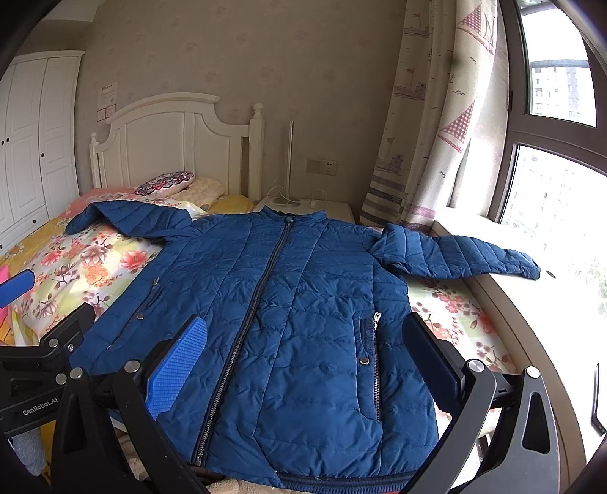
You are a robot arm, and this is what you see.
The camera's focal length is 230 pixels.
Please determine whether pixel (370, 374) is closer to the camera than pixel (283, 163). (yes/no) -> Yes.
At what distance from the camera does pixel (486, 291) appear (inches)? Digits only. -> 15.8
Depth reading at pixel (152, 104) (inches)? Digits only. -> 42.6
